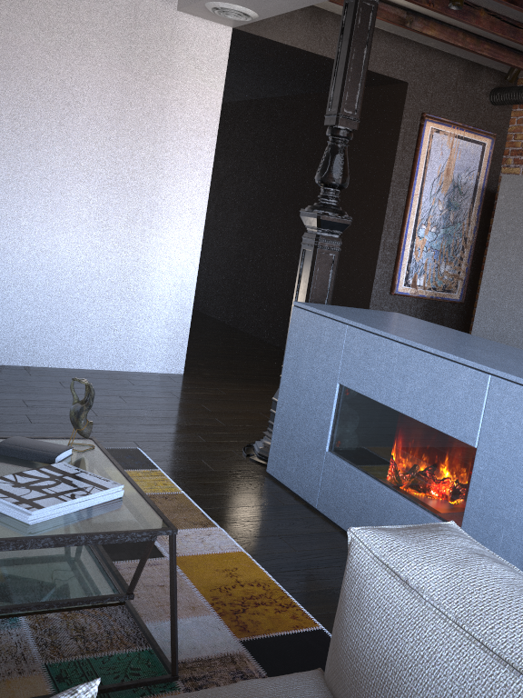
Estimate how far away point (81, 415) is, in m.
2.41
